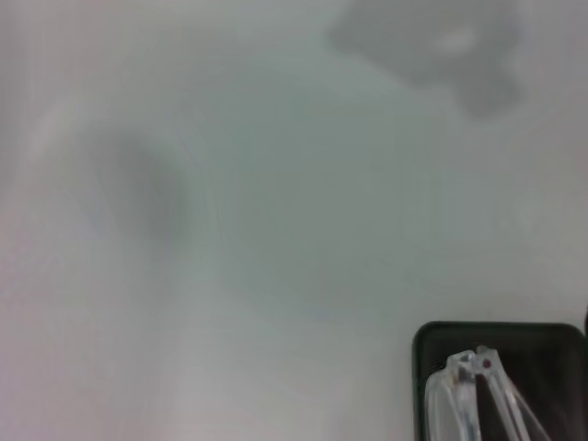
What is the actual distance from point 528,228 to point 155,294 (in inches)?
6.29

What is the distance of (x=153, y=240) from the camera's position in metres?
0.28

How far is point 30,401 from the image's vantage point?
266mm

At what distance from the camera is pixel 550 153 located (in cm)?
28.2

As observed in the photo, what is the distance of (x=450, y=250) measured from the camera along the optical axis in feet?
0.89

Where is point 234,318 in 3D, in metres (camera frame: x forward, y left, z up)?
(0.270, 0.025, -0.040)

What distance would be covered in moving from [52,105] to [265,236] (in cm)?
12.0

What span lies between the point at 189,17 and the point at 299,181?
10.2 cm

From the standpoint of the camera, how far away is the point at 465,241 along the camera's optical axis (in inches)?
10.73

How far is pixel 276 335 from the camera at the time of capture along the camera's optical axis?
266mm

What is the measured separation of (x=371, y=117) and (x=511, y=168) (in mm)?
66

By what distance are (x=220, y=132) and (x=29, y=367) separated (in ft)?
0.42

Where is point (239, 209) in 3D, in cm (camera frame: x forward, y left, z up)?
(28.6, 2.4, 0.5)

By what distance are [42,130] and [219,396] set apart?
0.15m

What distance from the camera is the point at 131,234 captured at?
28.6 cm

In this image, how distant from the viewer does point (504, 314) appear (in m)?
0.26

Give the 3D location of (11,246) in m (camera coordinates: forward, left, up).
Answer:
(0.289, 0.123, -0.011)

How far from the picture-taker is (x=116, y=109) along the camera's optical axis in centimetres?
30.7
